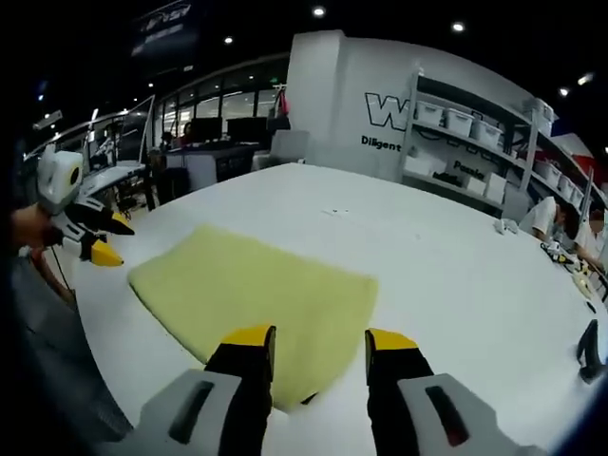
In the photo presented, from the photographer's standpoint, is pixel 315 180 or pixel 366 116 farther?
pixel 366 116

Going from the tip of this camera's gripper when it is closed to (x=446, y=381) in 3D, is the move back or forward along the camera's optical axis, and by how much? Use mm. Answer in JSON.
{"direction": "back", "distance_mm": 82}

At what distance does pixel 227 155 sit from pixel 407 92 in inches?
92.81

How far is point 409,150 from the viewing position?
1.96 m

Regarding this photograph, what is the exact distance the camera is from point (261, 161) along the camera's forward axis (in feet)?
7.25

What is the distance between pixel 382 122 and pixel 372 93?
426 mm

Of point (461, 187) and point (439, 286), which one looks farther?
point (461, 187)

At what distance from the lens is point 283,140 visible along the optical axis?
87.99 inches

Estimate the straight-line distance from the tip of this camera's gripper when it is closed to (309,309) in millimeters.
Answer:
119

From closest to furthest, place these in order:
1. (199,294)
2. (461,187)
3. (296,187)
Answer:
(199,294), (296,187), (461,187)

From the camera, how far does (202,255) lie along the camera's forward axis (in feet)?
1.00

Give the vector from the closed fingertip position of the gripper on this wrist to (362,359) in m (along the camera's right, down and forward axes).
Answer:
(0.039, 0.076, 0.057)

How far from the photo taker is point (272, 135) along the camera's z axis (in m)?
2.42

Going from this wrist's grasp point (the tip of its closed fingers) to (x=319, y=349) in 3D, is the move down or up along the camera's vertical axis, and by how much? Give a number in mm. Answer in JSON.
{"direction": "down", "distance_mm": 60}

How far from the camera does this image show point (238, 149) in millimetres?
2066

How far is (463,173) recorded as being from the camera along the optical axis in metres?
2.02

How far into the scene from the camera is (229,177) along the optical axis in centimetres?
210.9

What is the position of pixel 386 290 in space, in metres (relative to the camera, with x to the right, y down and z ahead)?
(0.107, 0.079, 0.284)

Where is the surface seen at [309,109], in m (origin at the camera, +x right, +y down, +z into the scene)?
(-0.085, -1.643, 2.190)

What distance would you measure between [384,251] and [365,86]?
2.66m

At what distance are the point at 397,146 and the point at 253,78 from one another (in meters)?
3.01

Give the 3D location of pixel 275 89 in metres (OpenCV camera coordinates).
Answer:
(-0.714, -2.656, 2.822)

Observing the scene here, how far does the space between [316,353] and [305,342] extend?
0.02 m

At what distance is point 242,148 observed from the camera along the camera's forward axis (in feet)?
6.93

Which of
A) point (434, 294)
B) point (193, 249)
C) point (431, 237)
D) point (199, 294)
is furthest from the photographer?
point (431, 237)

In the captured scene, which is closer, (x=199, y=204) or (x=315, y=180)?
(x=199, y=204)

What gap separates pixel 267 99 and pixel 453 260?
12.606ft
